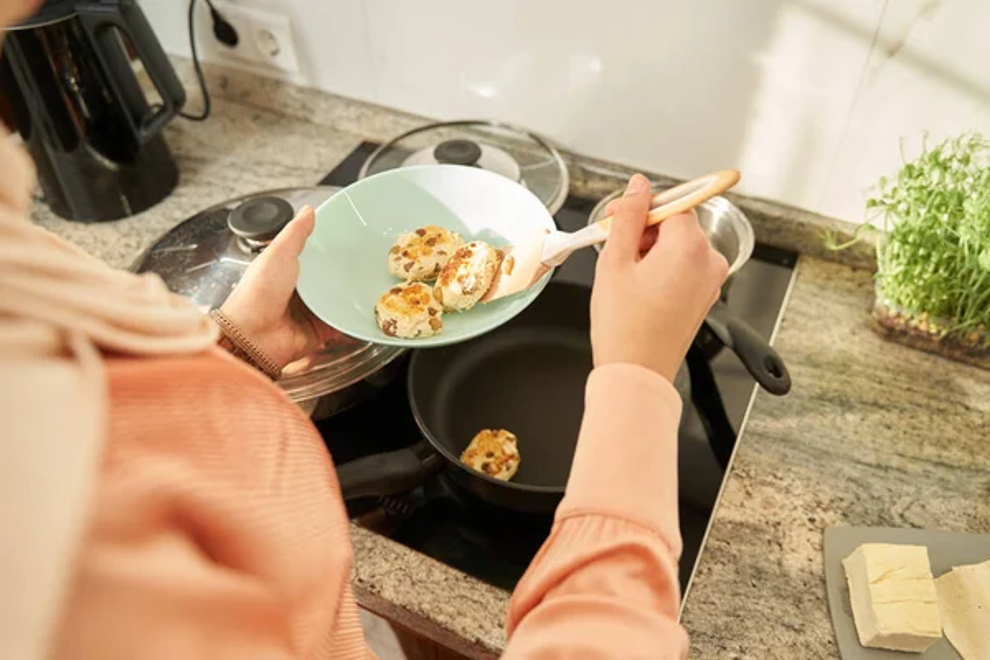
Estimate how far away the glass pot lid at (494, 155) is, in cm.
103.4
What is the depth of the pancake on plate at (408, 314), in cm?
75.7
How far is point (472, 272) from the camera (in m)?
0.78
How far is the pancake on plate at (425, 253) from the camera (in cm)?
82.9
